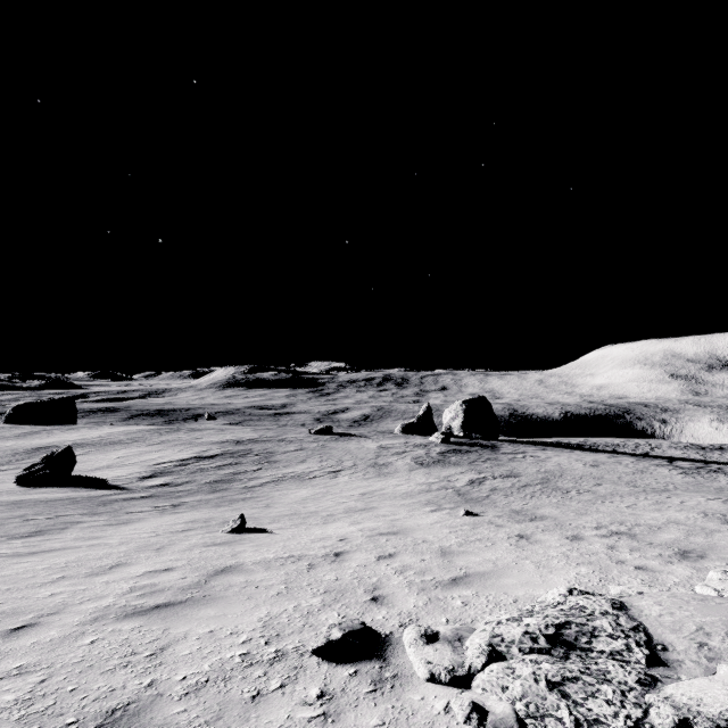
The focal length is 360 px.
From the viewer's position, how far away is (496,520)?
34.1 feet

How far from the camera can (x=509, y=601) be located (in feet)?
14.8

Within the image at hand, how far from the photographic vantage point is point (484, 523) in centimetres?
998

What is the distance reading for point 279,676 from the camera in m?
3.06

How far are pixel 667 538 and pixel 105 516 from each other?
54.6 feet

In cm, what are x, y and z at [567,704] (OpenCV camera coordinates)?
(132, 221, 237)

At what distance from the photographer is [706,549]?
6.44 meters

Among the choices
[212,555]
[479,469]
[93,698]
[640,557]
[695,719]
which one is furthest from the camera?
[479,469]

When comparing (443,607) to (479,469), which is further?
(479,469)

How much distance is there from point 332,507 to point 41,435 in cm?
6147

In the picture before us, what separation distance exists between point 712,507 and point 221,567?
13360 millimetres

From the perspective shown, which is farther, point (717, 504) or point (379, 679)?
point (717, 504)

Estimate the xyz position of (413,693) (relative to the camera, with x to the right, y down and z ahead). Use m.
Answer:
(0.37, 2.49, 2.75)

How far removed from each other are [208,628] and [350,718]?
7.64 ft

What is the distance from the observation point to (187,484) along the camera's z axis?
2109 cm

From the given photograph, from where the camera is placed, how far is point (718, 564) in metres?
5.54

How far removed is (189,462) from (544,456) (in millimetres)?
28189

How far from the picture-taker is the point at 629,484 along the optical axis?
17047 mm

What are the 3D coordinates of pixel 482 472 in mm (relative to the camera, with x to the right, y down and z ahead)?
(7184, 6566, 22000)

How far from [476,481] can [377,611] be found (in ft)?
52.4

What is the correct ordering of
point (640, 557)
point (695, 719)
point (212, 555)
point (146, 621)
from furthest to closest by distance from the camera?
point (212, 555) → point (640, 557) → point (146, 621) → point (695, 719)

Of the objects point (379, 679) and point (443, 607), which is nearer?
point (379, 679)

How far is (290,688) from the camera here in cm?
288
